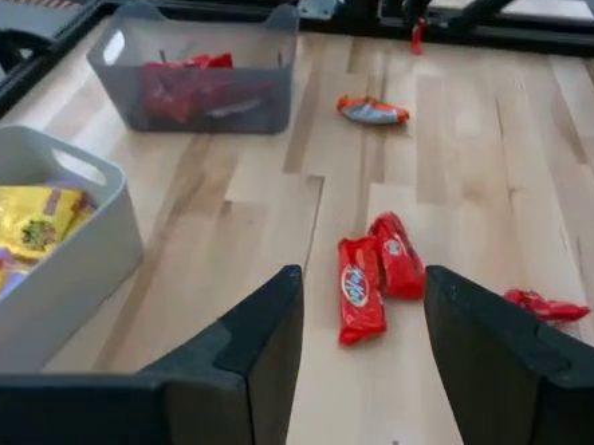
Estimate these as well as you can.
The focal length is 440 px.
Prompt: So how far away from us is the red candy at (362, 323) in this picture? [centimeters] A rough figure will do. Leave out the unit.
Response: 31

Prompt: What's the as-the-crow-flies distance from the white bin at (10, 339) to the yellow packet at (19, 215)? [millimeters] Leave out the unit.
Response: 110

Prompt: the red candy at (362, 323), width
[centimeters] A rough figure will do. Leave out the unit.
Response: 3

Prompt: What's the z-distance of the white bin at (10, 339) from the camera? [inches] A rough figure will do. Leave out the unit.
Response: 10

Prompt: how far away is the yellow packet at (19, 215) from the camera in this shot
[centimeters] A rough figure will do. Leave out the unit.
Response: 33

